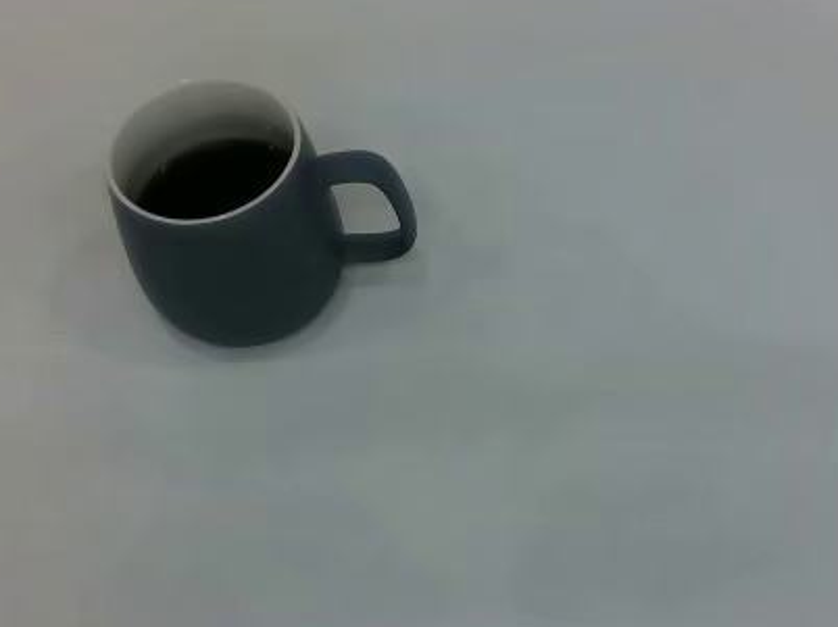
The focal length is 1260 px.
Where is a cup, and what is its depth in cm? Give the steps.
Position in the image: (228, 267)
Opposite edges: (169, 92), (324, 306)
Size in pixels = √((324 − 169)² + (306 − 92)²) = 264 px
Real size ≈ 11.3 cm
Depth = focal length × real size ÷ size in pixels = 1260 × 11.3 ÷ 264 = 53.9 cm
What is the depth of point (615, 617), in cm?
50.3
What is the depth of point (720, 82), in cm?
63.9
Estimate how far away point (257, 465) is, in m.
0.542
